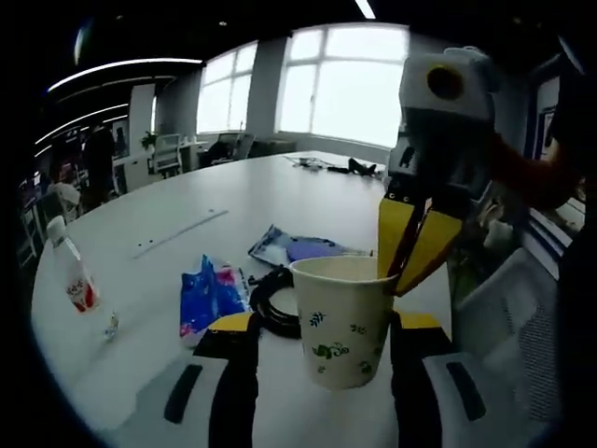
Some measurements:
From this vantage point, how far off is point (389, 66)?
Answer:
1602 mm
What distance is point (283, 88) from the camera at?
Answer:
2309 mm
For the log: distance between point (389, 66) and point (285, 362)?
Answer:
2640 mm
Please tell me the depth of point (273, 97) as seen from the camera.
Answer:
2384 mm
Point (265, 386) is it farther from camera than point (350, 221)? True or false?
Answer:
false
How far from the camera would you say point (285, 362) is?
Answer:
187 mm
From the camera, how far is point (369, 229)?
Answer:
503 mm
